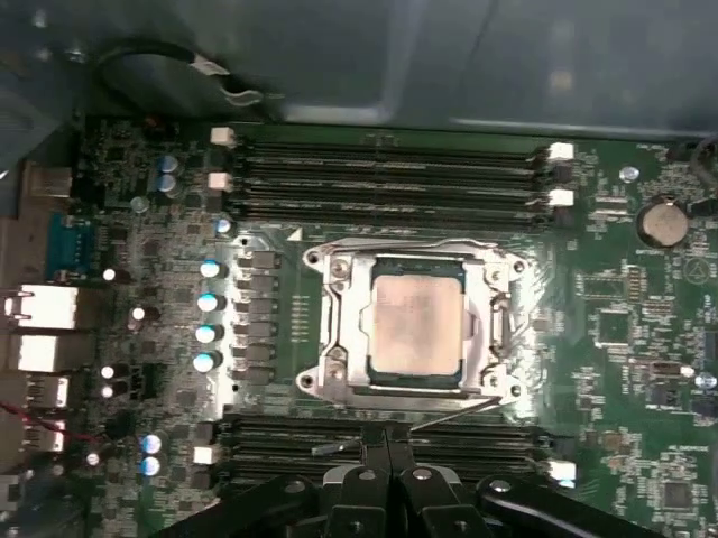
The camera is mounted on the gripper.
What's the distance from my viewpoint to the spot at pixel (x=346, y=148)? I need it in inches.

~8.0 inches

What is the depth value of the silver cpu cover at (x=343, y=324)? I need it in inches.

~7.7 inches

How far into the scene is the spot at pixel (x=65, y=200), counting from the camera? I need it in inches.

~7.6 inches

Less than 4 inches from the camera: is that where the spot at pixel (x=125, y=413) is? Answer yes or no.

no

Estimate the camera's range to the spot at pixel (x=167, y=492). I need it in inches.

~7.7 inches

